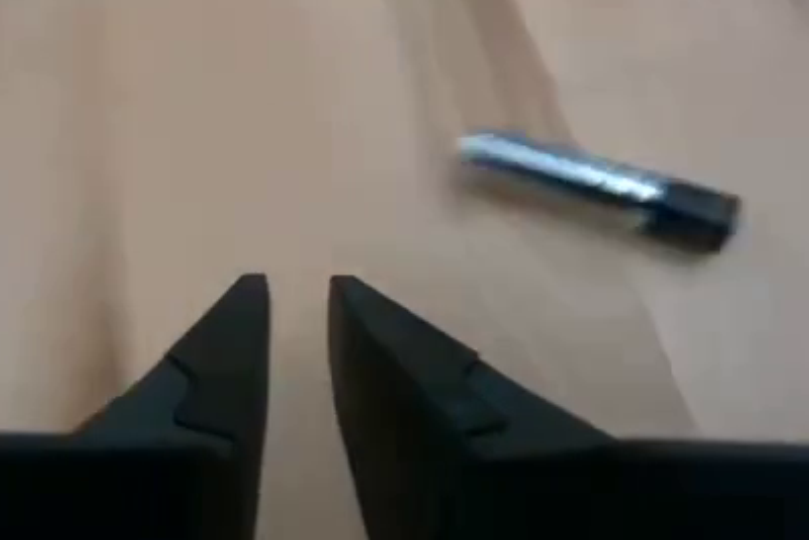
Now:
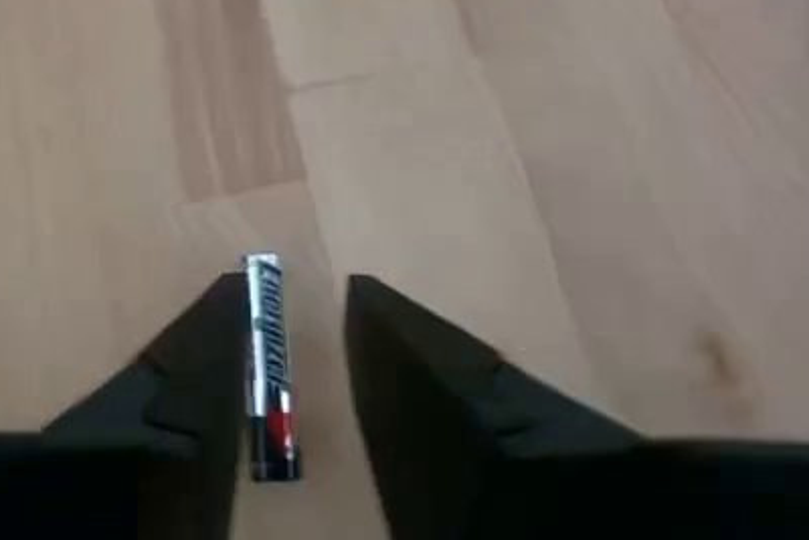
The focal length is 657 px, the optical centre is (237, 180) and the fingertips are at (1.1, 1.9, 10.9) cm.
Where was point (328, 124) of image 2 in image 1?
[612, 125]
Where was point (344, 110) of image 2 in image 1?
[628, 102]
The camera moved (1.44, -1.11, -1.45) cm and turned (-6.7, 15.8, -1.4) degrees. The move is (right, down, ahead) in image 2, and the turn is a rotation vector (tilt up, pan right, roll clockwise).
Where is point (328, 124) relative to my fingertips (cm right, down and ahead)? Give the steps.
Match in image 1: (612, 125)
Lens distortion: small
With the camera's turn undone = (612, 125) rotated by (6.7, -15.8, 1.4) degrees = (405, 63)
Parallax in x = 405 − 328 = 77 px
Pixels from centre = 405 − 237 = 168 px
Depth = (focal length × move right − pixels from centre × move ahead) / parallax = (657 × 1.44 − 168 × (-1.45)) / 77 = (946.08 − (-243.6)) / 77 = 1189.68 / 77 = 15.5 cm
Right of the camera = (x − centre x) × depth / focal length = (328 − 237) × 15.5 / 657 = 2.1 cm
Down from the camera = (y − centre y) × depth / focal length = (124 − 180) × 15.5 / 657 = -1.3 cm
From the fingertips = (right, down, depth) − fingertips = (2.1, -1.3, 15.5) − (1.1, 1.9, 10.9) = (1.0, -3.2, 4.6) cm
Would the fingertips close on that exact spot? no
